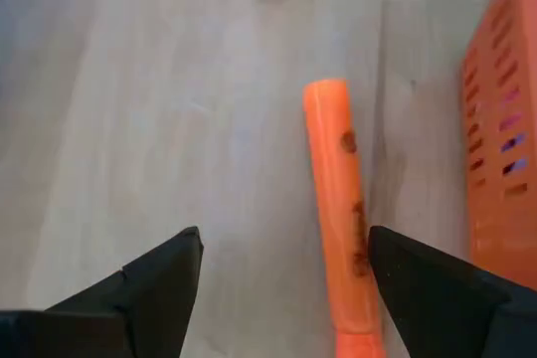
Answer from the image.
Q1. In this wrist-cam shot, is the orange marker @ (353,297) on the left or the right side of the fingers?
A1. That's right.

